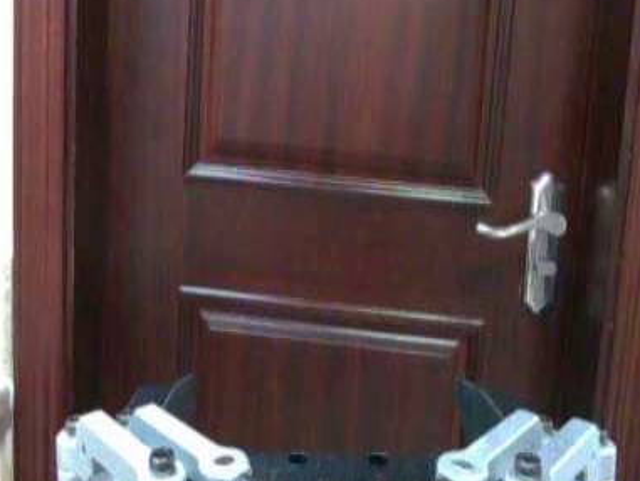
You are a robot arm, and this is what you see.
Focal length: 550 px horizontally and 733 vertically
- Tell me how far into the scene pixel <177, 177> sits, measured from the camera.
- 0.738 metres
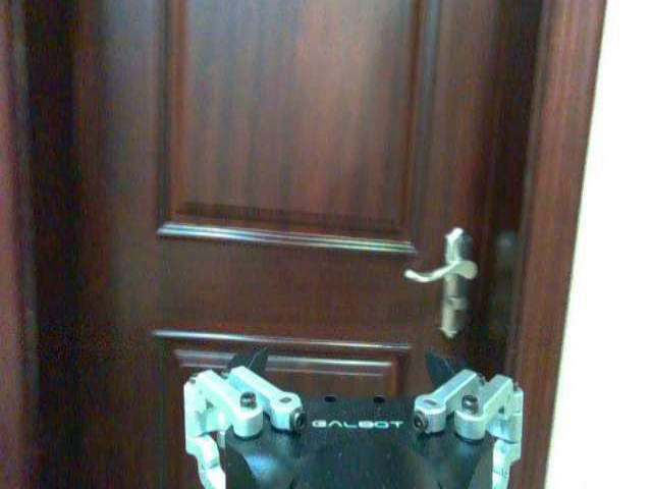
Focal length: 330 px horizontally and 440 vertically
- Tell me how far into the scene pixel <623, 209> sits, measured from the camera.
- 0.467 metres
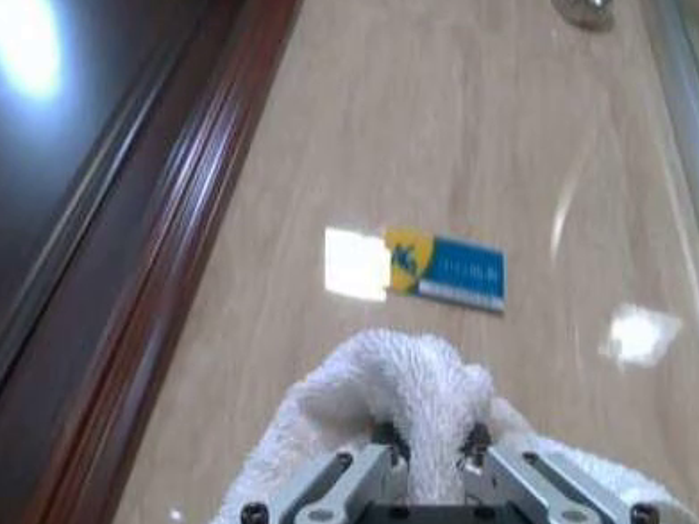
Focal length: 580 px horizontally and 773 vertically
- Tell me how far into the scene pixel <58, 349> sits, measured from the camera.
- 0.573 metres
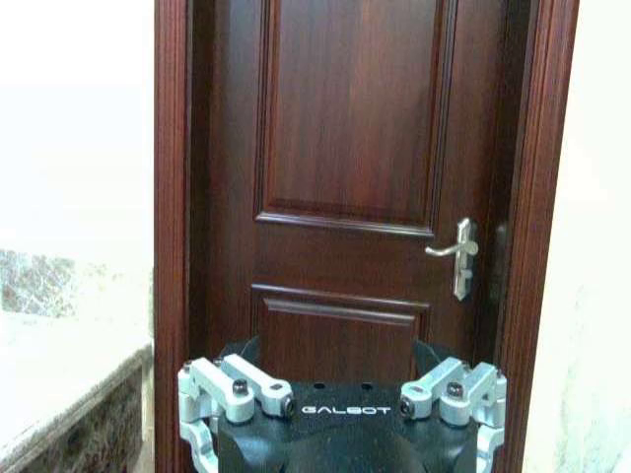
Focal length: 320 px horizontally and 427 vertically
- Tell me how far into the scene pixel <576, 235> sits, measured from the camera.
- 0.615 metres
